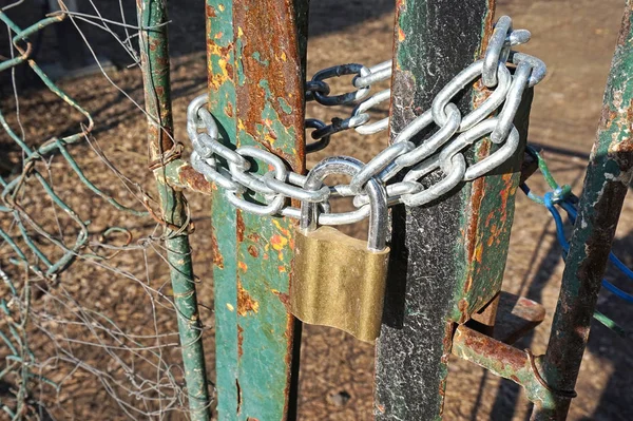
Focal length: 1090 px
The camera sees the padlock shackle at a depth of 21 inches.
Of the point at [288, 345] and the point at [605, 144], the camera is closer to the point at [605, 144].
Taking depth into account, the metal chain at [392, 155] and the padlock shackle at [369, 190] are 1 inch apart.
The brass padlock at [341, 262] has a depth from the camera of 23 inches.
